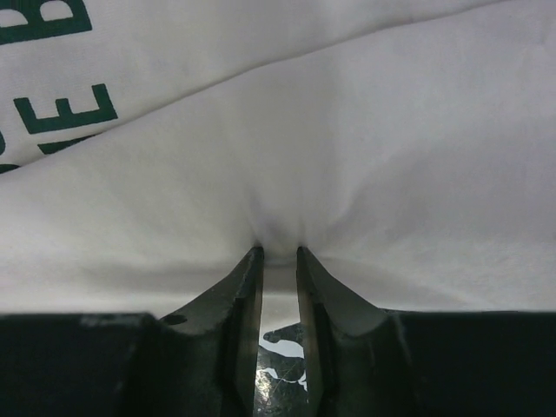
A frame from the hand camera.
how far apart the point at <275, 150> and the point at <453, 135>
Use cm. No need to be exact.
About 7 cm apart.
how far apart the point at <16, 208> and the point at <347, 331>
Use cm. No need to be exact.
About 13 cm apart.
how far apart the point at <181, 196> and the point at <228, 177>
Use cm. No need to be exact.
About 2 cm apart.
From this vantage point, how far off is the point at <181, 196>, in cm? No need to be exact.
13 cm or so.
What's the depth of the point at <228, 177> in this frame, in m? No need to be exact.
Maybe 0.13 m.
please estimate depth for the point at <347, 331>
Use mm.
It's roughly 60 mm from the lens.
